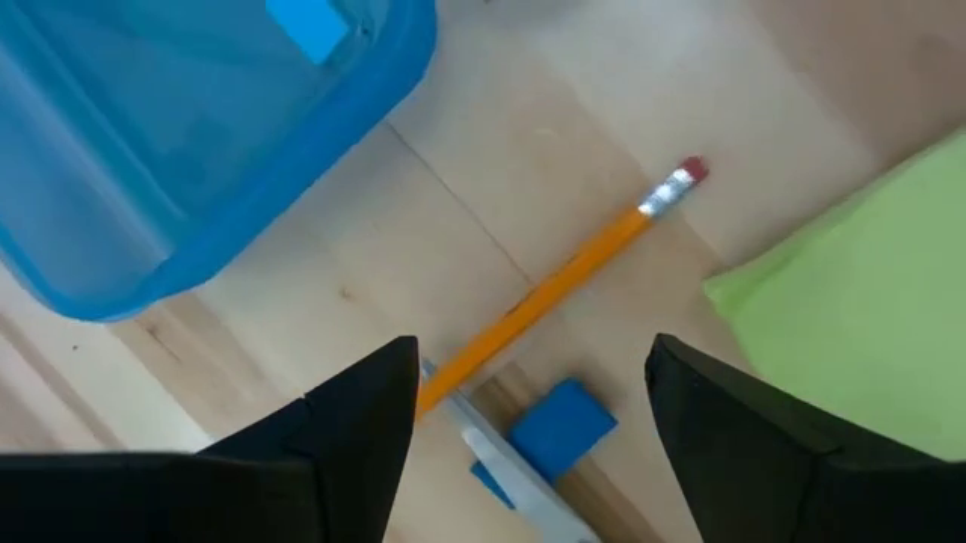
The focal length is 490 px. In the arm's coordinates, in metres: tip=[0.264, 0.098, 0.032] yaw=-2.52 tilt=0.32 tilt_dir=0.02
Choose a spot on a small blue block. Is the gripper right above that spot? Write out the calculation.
Small blue block: at (559, 430)
Where the gripper would land: (557, 314)
Gap right in the image ≈ 0.003 m
Gap up in the image ≈ -0.034 m
Image right, in the arm's axes = (cos(yaw), sin(yaw)) = (cos(-2.52), sin(-2.52)) = (-0.813, -0.582)
Image up, in the arm's axes = (-sin(yaw), cos(yaw)) = (0.582, -0.813)
Move = gap right * image right + gap up * image up = 0.003 * (-0.813, -0.582) + (-0.034) * (0.582, -0.813) = (-0.022, 0.026) m
New position = tip + move = (0.264, 0.098) + (-0.022, 0.026) = (0.242, 0.124) m
Distance to move = sqrt((-0.022)^2 + 0.026^2) = 0.034 m
Lined up (within 0.02 m)? 0.034 >= 0.02, so no
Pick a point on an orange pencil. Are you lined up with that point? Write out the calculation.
Orange pencil: at (595, 254)
Where the gripper would land: (557, 314)
Gap right in the image ≈ 0.011 m
Gap up in the image ≈ 0.019 m
Image right, in the arm's axes = (cos(yaw), sin(yaw)) = (cos(-2.52), sin(-2.52)) = (-0.813, -0.582)
Image up, in the arm's axes = (-sin(yaw), cos(yaw)) = (0.582, -0.813)
Move = gap right * image right + gap up * image up = 0.011 * (-0.813, -0.582) + 0.019 * (0.582, -0.813) = (0.002, -0.022) m
New position = tip + move = (0.264, 0.098) + (0.002, -0.022) = (0.266, 0.076) m
Distance to move = sqrt(0.002^2 + (-0.022)^2) = 0.022 m
Lined up (within 0.02 m)? 0.022 >= 0.02, so no
